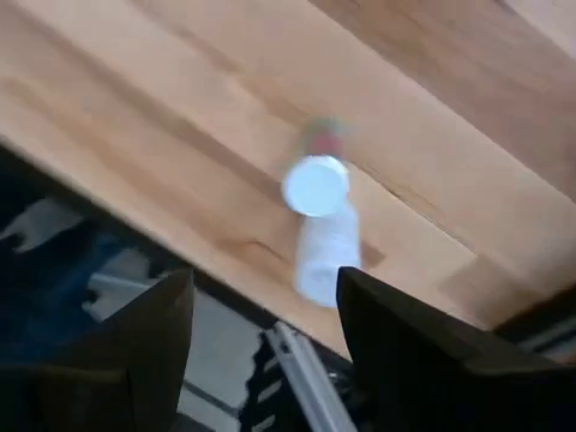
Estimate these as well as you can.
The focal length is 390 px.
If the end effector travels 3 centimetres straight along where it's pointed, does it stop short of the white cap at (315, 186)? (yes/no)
Yes.
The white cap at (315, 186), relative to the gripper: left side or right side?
Right.
